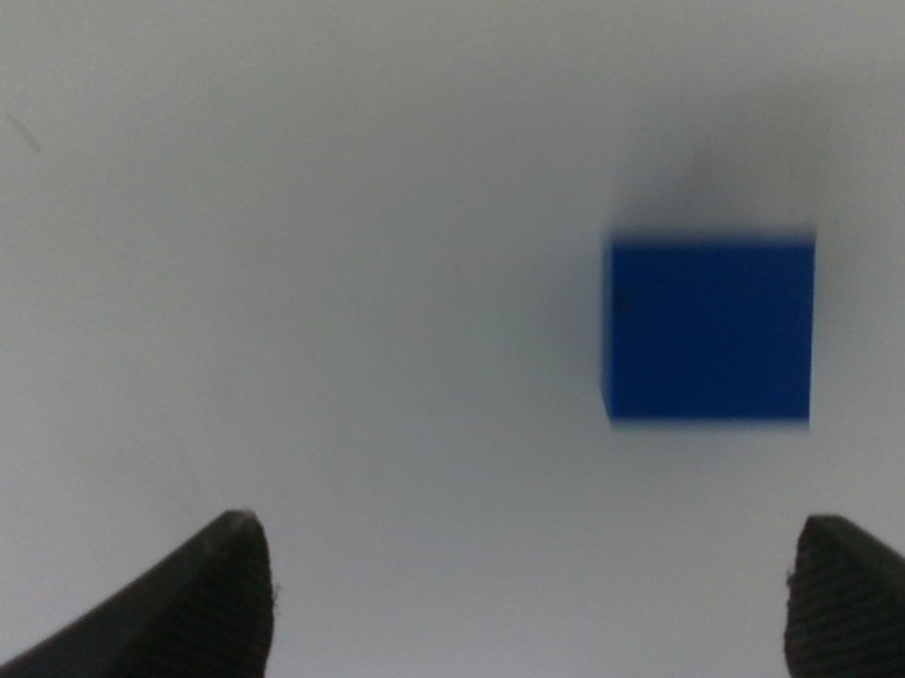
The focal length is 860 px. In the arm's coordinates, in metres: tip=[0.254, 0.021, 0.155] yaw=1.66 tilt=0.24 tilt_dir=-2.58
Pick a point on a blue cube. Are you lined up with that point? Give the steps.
Blue cube: pixel (709, 296)
Where the gripper would land: (561, 375)
Error right in the picture ≈ 0.037 m
Error up in the picture ≈ 0.030 m
Picture right, in the arm's axes = (cos(yaw), sin(yaw)) = (cos(1.66), sin(1.66)) = (-0.089, 0.996)
Picture up, in the arm's axes = (-sin(yaw), cos(yaw)) = (-0.996, -0.089)
Move = error right * picture right + error up * picture up = 0.037 * (-0.089, 0.996) + 0.030 * (-0.996, -0.089) = (-0.033, 0.034) m
Goal = tip + move = (0.254, 0.021) + (-0.033, 0.034) = (0.221, 0.055) m
Distance to move = sqrt((-0.033)^2 + 0.034^2) = 0.047 m
Lined up (within 0.02 m)? 0.047 >= 0.02, so no
